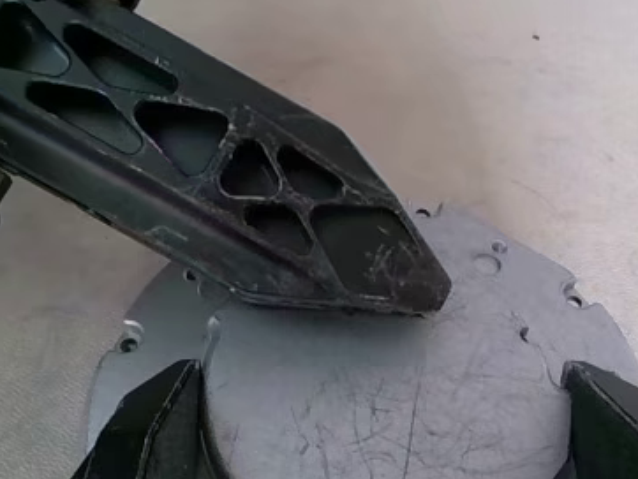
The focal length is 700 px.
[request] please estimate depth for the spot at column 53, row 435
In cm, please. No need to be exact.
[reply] I'd say 13 cm.
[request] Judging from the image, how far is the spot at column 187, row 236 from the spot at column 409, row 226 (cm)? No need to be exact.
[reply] That's roughly 3 cm.
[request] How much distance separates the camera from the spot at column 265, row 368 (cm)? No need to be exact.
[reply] Looks like 10 cm.
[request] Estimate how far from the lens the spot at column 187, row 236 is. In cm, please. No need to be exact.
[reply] It's 10 cm away.
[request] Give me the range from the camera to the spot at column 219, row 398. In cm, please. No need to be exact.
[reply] I'd estimate 10 cm.
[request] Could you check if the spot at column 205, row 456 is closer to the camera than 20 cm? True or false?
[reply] True
